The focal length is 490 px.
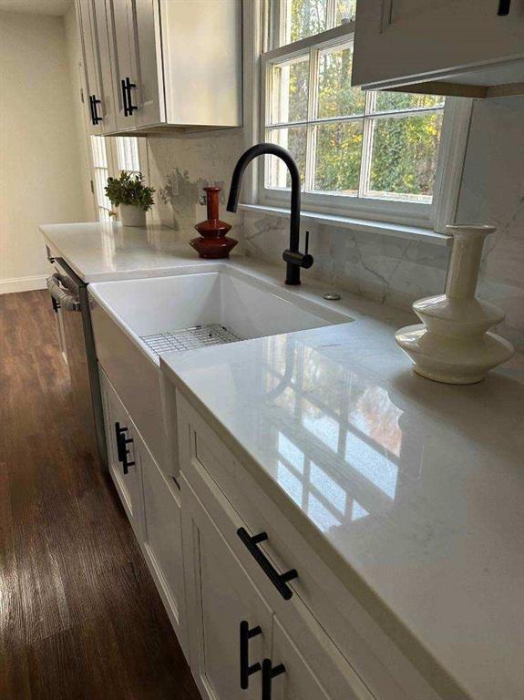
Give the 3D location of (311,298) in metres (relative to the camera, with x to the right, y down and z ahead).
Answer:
(0.14, -0.15, 1.40)

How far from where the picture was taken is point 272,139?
190 centimetres

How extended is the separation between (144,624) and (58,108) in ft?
16.4

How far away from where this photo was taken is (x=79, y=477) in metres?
2.15

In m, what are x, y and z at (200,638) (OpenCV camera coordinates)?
(-0.14, 0.64, 1.09)

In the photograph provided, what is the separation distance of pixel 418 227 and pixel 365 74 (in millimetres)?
538

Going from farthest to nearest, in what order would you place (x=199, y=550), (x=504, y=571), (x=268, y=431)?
(x=199, y=550) → (x=268, y=431) → (x=504, y=571)

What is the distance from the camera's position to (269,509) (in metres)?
0.64

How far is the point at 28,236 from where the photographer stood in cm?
511

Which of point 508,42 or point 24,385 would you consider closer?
point 508,42

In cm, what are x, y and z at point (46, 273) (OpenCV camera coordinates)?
(-232, -82, 528)

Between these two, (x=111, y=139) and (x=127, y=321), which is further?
(x=111, y=139)

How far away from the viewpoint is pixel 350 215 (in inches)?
59.3

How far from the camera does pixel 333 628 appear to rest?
542 millimetres

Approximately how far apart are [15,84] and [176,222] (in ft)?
10.2

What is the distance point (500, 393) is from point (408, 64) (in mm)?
534

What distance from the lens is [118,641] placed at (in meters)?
1.42

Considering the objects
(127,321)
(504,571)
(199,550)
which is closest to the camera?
(504,571)

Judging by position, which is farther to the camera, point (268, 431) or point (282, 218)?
point (282, 218)

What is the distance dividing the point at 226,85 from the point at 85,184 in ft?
12.1

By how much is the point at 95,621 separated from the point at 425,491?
1.31 metres

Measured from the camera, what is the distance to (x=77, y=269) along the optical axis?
175cm

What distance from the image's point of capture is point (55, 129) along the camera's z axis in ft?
16.2
